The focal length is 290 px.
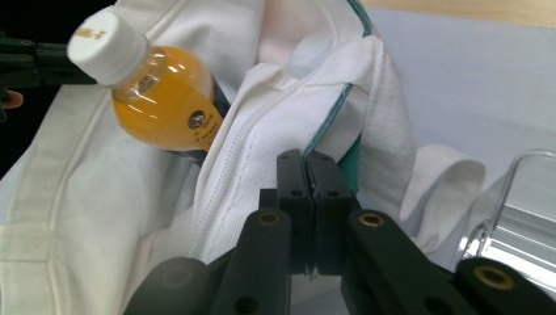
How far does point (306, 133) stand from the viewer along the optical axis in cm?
12.0

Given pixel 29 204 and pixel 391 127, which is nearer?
pixel 391 127

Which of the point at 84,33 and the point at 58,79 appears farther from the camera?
the point at 58,79

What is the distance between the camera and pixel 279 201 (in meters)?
0.08

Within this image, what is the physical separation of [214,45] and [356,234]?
18.4cm

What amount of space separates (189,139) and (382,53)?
0.11 meters

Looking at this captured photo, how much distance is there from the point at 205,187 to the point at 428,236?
0.521ft

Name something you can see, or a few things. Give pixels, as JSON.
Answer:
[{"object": "clear plastic tray", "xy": [518, 217]}]

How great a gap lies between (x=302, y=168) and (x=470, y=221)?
0.524 ft

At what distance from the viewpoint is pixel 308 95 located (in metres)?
0.13

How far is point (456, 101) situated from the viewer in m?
0.23

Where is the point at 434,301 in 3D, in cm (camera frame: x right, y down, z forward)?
(2.7, 2.4, 4.8)

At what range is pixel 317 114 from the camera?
12.3 cm

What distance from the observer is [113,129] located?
0.26 m

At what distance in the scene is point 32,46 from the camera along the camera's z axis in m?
0.20

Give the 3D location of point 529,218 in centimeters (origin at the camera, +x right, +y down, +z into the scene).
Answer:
(16.2, 4.0, 18.2)

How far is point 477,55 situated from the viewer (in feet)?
0.78

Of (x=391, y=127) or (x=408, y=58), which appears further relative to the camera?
(x=408, y=58)
